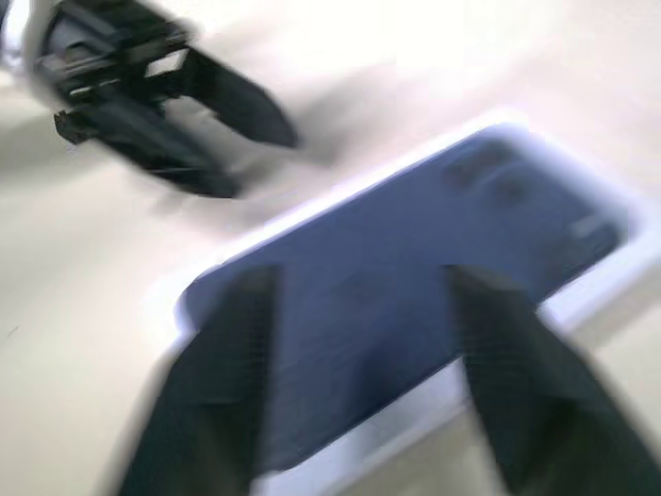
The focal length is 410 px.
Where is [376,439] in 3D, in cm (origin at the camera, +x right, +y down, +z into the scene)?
(1.3, 5.1, 10.7)

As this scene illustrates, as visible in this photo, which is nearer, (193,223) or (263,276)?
(263,276)

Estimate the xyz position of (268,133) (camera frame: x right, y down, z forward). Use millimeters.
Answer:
(-29, -58, 205)

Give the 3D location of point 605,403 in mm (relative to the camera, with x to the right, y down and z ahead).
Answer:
(44, 25, 63)

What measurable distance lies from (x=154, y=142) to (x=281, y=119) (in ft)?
0.20

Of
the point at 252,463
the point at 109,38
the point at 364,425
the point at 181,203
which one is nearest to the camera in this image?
the point at 252,463

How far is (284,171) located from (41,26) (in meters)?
0.12

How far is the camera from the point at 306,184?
0.22 m

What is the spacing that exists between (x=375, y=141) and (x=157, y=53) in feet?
0.40

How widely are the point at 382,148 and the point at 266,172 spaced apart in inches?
2.65

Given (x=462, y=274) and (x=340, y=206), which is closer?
(x=462, y=274)

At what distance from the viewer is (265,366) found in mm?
72

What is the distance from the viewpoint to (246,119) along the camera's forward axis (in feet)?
0.68

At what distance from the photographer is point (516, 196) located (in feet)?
0.52

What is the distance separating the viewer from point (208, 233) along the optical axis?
207 millimetres

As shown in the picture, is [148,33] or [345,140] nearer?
[148,33]

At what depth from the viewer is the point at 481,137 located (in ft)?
0.62

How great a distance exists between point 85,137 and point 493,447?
20.2cm

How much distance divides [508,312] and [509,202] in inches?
3.77

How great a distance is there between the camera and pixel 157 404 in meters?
0.06

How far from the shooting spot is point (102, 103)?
0.565 ft

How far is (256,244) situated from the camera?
0.548 feet

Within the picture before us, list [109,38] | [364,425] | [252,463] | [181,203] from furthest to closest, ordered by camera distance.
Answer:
1. [181,203]
2. [109,38]
3. [364,425]
4. [252,463]
